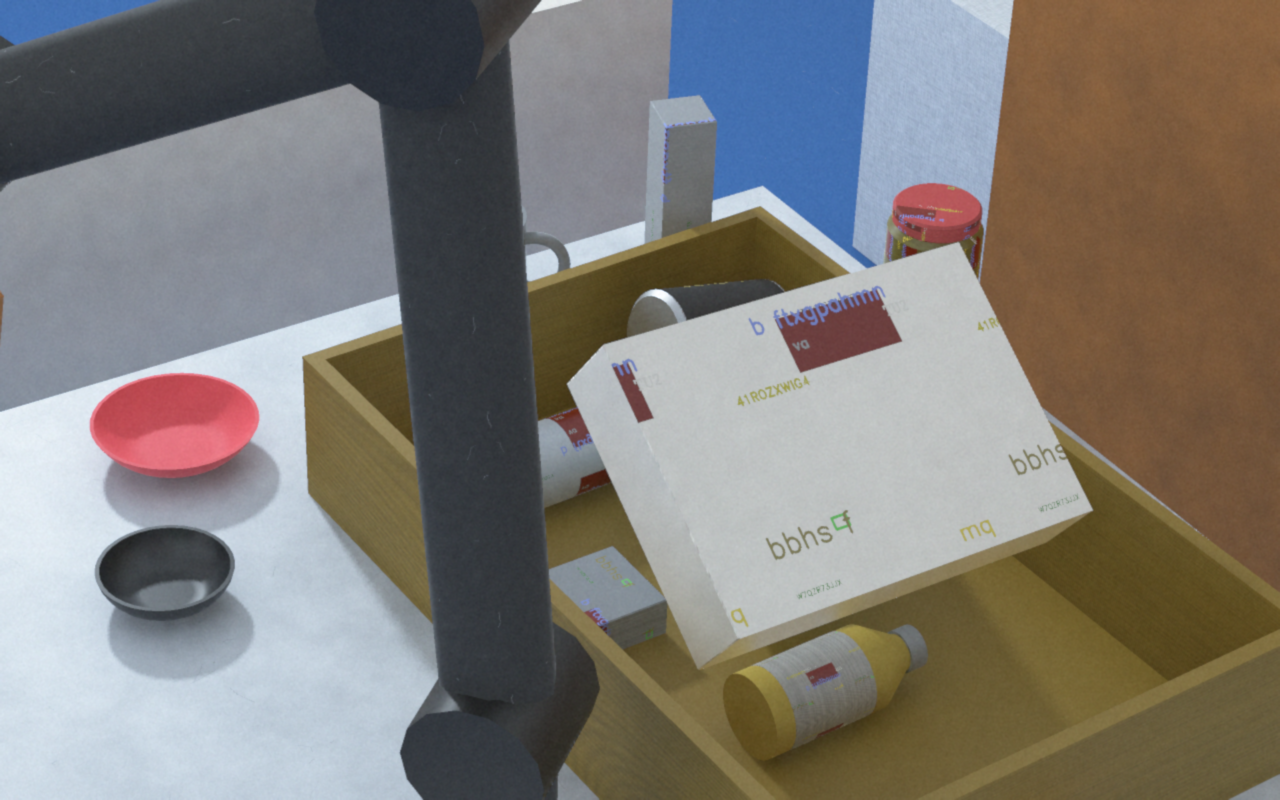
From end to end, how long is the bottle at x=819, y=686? 0.5 ft
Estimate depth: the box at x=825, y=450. 5.9 ft
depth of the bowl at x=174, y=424 7.0 ft
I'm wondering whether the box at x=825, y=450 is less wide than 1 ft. yes
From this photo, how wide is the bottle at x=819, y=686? 0.2 ft
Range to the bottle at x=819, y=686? 6.0 ft
